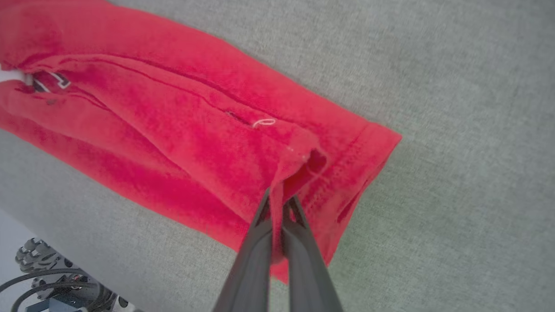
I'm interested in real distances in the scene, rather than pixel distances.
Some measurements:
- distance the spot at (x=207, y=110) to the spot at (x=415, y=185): 13.6cm
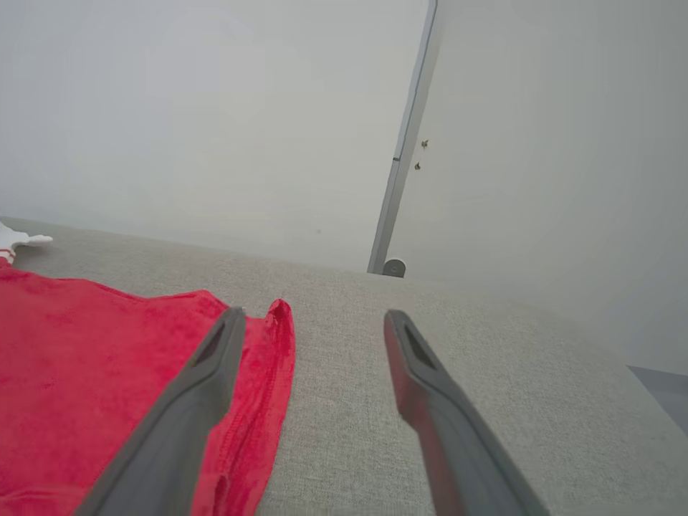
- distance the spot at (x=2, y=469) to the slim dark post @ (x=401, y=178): 59.2cm
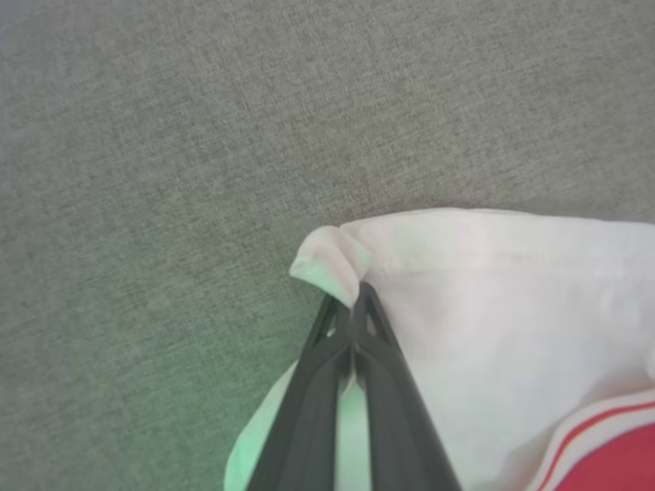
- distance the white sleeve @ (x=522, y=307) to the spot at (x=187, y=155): 11.8cm
